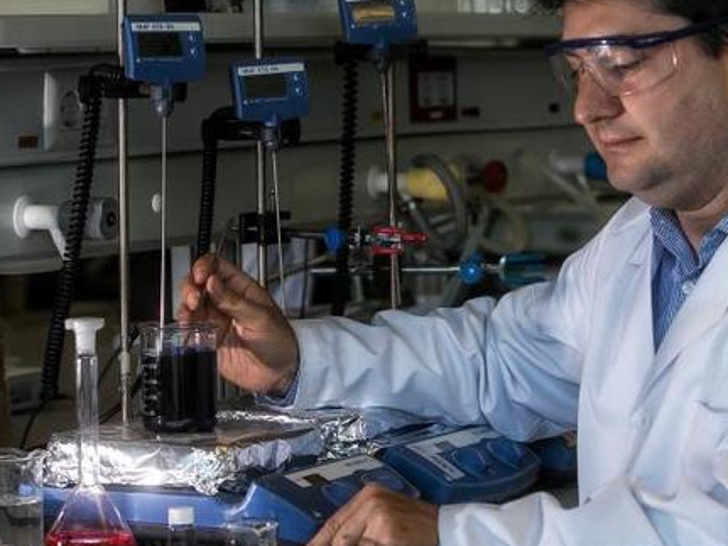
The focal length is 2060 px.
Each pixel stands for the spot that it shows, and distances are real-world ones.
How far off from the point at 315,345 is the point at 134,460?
13.6 inches

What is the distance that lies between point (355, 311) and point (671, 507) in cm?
105

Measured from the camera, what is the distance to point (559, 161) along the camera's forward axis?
3256 mm

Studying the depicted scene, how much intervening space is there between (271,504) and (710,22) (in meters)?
0.60

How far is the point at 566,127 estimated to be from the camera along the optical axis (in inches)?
131

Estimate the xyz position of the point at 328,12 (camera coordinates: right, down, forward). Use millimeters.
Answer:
(-45, -327, 2590)

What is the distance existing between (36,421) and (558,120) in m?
1.03

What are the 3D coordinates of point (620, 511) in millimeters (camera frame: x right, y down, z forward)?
(217, 201, 1741)

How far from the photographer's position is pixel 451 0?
288cm

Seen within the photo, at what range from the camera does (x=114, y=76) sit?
218 cm

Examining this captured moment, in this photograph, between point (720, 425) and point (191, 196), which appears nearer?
point (720, 425)

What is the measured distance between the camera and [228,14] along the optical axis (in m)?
2.41

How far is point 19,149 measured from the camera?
2.35 metres

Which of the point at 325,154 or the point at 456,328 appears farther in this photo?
the point at 325,154

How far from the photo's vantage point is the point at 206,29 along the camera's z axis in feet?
7.74

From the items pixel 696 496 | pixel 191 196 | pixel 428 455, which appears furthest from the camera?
pixel 191 196

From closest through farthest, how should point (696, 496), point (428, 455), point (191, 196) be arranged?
point (696, 496) < point (428, 455) < point (191, 196)

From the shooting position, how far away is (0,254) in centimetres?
235

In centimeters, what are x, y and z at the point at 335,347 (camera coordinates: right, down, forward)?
(-3, 8, 226)

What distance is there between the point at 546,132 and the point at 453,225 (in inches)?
19.2

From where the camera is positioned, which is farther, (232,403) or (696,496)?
(232,403)

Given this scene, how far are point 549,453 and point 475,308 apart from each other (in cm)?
19

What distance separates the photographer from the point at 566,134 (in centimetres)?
332
